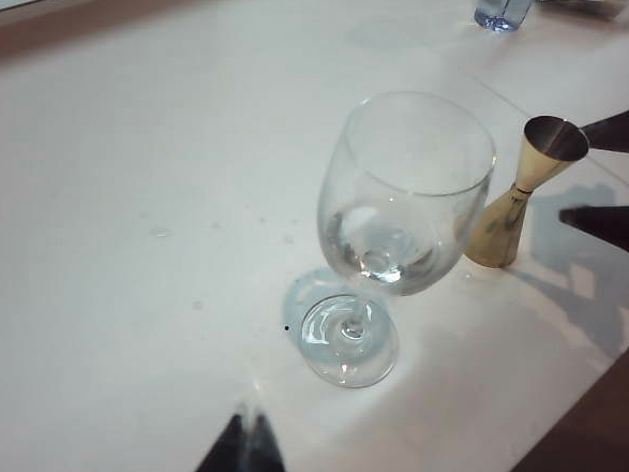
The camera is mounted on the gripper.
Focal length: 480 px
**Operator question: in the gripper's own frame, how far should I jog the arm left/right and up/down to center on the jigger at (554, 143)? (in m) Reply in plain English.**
To center the jigger at (554, 143) on the tool axis, the gripper moves 0.186 metres right and 0.027 metres down.

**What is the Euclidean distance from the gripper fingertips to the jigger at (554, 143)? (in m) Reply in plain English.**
The separation between the fingertips and the jigger measures 0.325 metres.

